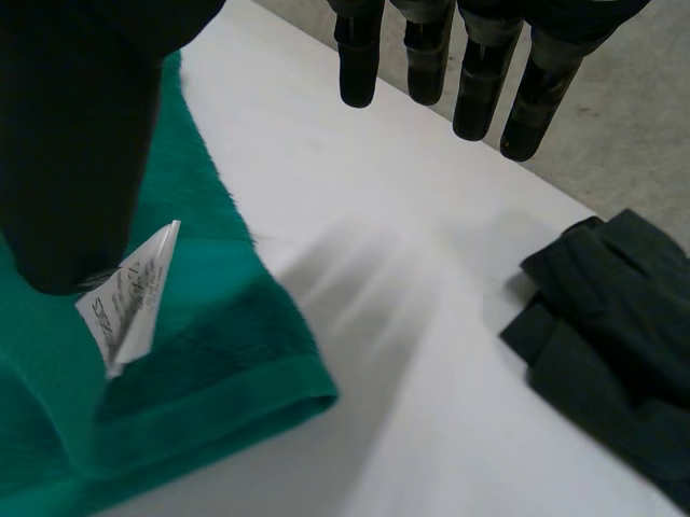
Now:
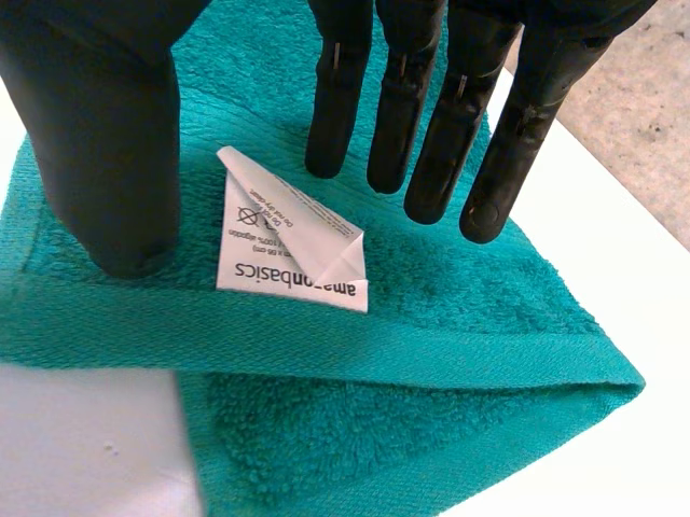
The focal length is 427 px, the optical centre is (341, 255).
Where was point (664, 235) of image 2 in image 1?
[480, 151]
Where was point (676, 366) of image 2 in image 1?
[454, 281]
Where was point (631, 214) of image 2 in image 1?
[442, 144]
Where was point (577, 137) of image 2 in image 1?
[391, 82]
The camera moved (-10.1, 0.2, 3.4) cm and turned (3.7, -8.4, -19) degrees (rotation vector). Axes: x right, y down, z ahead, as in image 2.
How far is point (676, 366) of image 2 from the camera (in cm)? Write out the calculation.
In image 1: (454, 281)
Lens distortion: small
Without the rotation = (454, 281) rotated by (-3.7, 8.4, 19) degrees = (504, 359)
Parallax in x = 504 - 676 = -172 px
Pixels from centre = 504 - 341 = 163 px
Depth = (focal length × move right - pixels from centre × move ahead) / parallax = (427 × (-10.1) - 163 × 3.4) / (-172) = (-4312.7 - 554.2) / (-172) = -4866.9 / (-172) = 28.3 cm
